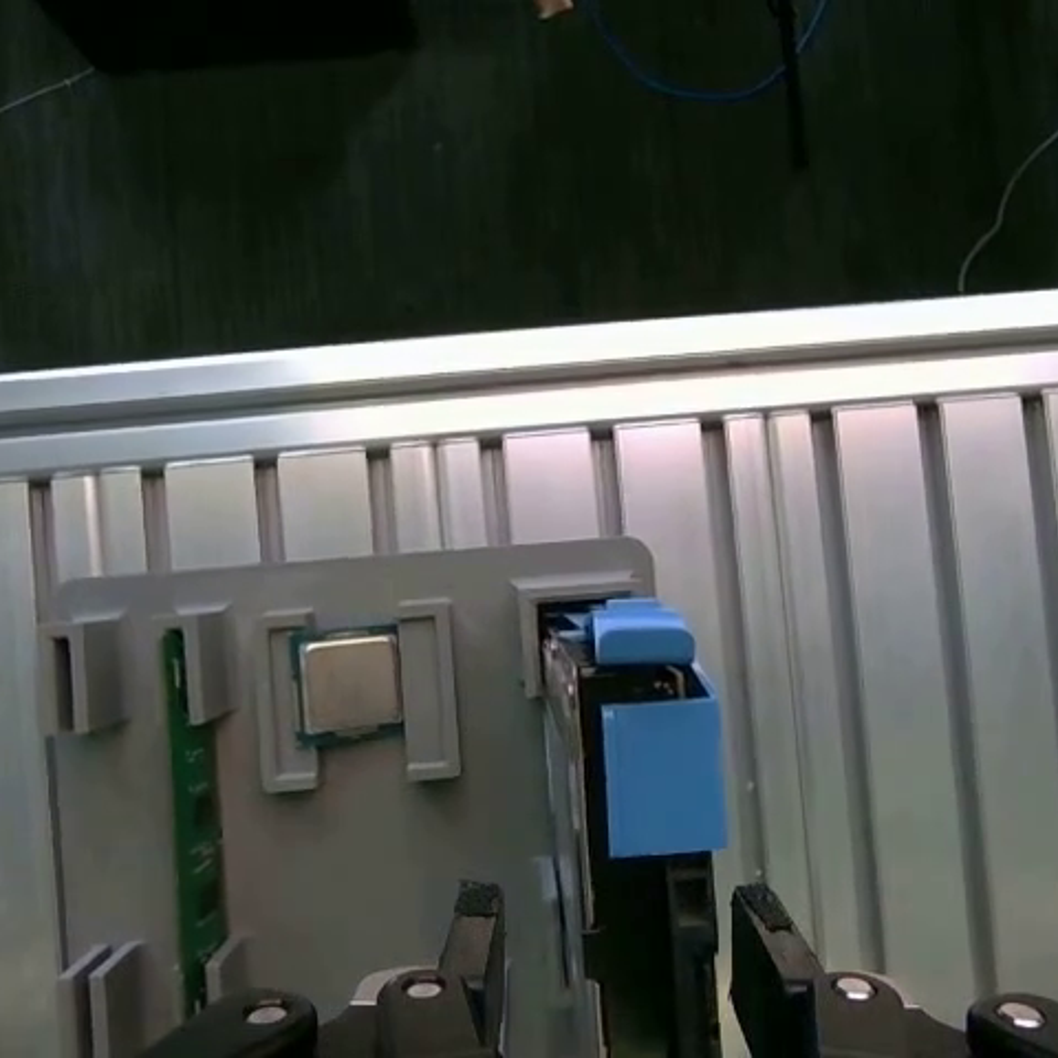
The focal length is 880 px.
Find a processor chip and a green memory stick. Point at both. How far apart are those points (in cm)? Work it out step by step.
Processor chip: at (347, 682), depth ≈ 28.6 cm
Green memory stick: at (195, 794), depth ≈ 27.6 cm
Difference across the image ≈ 5.8 cm
Depth difference = 28.6 - 27.6 = 1.0 cm
Distance = sqrt(difference across the image^2 + depth difference^2) = sqrt(5.8^2 + 1.0^2) = 5.9 cm
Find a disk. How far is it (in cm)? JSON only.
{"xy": [646, 761], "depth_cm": 14.8}
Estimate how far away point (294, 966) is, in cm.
29.2
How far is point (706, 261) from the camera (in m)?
1.117
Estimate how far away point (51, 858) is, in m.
0.294
